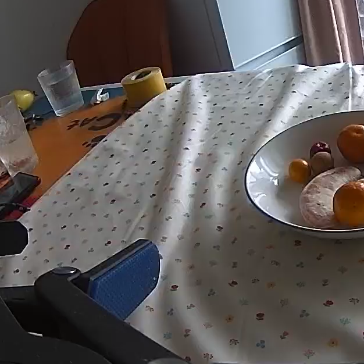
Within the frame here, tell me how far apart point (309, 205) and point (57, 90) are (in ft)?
2.260

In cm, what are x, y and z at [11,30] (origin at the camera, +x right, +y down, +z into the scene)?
(-62.6, -49.7, 138.2)

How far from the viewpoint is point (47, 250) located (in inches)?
20.22

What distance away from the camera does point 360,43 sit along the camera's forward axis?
144.0cm

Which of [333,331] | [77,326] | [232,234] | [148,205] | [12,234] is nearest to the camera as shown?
[77,326]

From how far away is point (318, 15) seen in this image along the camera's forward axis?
4.436ft

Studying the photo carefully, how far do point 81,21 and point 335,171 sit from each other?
134.4 cm

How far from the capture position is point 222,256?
40.8 centimetres

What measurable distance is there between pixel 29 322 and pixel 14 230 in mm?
141

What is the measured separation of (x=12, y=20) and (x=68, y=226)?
3.694 ft

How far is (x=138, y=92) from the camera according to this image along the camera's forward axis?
2.632ft

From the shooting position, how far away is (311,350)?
0.960 ft

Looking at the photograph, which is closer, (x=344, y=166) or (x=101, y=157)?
(x=344, y=166)

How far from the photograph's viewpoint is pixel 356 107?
55.4cm

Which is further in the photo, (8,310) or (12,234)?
(12,234)

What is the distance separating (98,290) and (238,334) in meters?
0.254

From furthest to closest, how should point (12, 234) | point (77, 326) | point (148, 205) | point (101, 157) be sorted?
point (101, 157), point (148, 205), point (12, 234), point (77, 326)

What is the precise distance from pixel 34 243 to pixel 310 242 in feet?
1.133

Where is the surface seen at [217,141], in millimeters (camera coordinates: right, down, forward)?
(49, -56, 600)

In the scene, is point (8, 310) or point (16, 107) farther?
point (16, 107)

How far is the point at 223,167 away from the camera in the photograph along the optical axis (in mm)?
535

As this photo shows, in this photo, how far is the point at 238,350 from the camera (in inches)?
12.49

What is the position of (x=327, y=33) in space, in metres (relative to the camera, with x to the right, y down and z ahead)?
(0.488, -0.515, 1.376)
